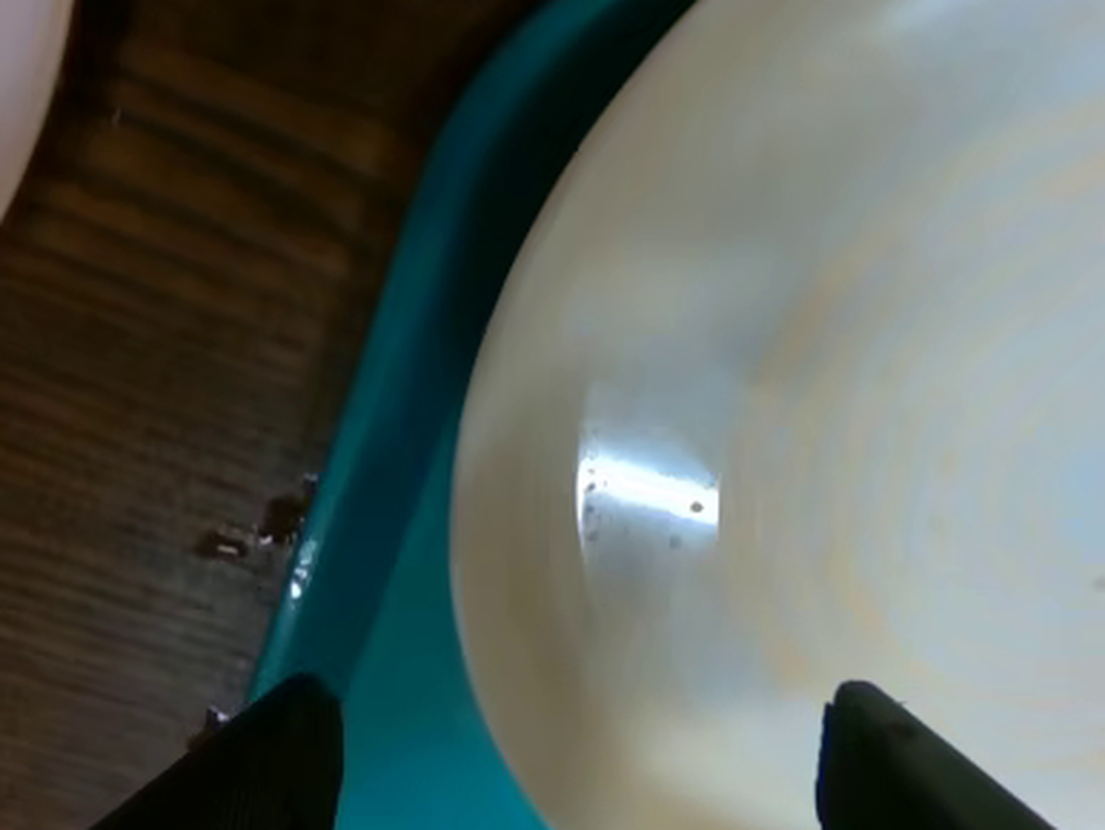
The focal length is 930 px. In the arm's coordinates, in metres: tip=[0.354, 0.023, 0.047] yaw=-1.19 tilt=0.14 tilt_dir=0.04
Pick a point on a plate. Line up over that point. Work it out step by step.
Plate: at (983, 387)
Where the gripper would land: (566, 558)
Offset right in the picture: about 0.058 m
Offset up in the picture: about 0.022 m
Picture right, in the arm's axes = (cos(yaw), sin(yaw)) = (cos(-1.19), sin(-1.19)) = (0.372, -0.928)
Picture up, in the arm's axes = (-sin(yaw), cos(yaw)) = (0.928, 0.372)
Move = offset right * picture right + offset up * picture up = 0.058 * (0.372, -0.928) + 0.022 * (0.928, 0.372) = (0.042, -0.046) m
New position = tip + move = (0.354, 0.023) + (0.042, -0.046) = (0.396, -0.023) m
Distance to move = sqrt(0.042^2 + (-0.046)^2) = 0.062 m
Lined up to begin with (within 0.02 m)? 0.062 >= 0.02, so no
